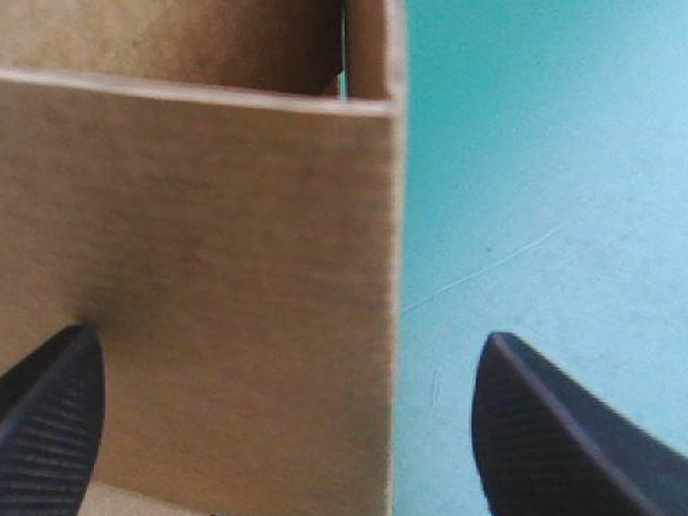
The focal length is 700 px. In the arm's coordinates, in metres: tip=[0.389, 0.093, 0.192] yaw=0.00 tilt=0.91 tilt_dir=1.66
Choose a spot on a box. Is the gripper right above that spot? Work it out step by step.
Box: at (184, 241)
Where the gripper would land: (289, 378)
Gap right in the picture ≈ -0.011 m
Gap up in the picture ≈ 0.009 m
Picture right, in the arm's axes = (cos(yaw), sin(yaw)) = (cos(0.00), sin(0.00)) = (1.000, 0.000)
Picture up, in the arm's axes = (-sin(yaw), cos(yaw)) = (0.000, 1.000)
Move = gap right × picture right + gap up × picture up = -0.011 × (1.000, 0.000) + 0.009 × (0.000, 1.000) = (-0.011, 0.009) m
New position = tip + move = (0.389, 0.093) + (-0.011, 0.009) = (0.378, 0.102) m
Length of the move = √((-0.011)² + 0.009²) = 0.014 m
Lined up (within 0.02 m)? 0.014 < 0.02, so yes
